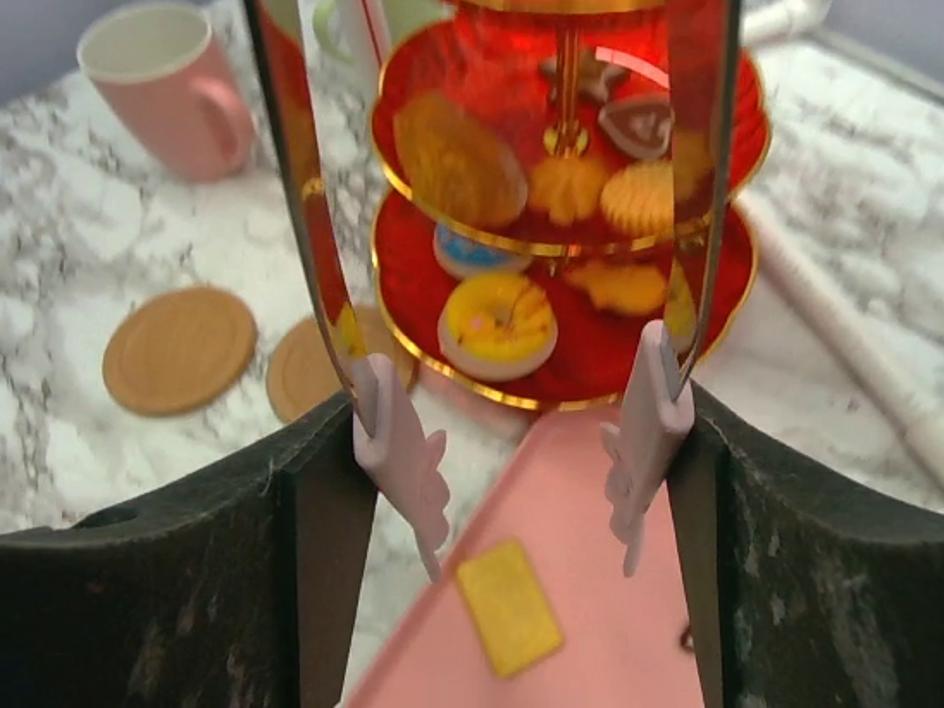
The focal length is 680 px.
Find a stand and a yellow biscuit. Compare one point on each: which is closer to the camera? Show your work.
Stand: pixel (555, 247), depth: about 28.0 cm
Yellow biscuit: pixel (507, 607), depth: about 32.7 cm
Compare the depths: 28.0 < 32.7
Answer: stand
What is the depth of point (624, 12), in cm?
20.3
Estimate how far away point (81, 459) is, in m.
0.379
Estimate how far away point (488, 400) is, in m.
0.399
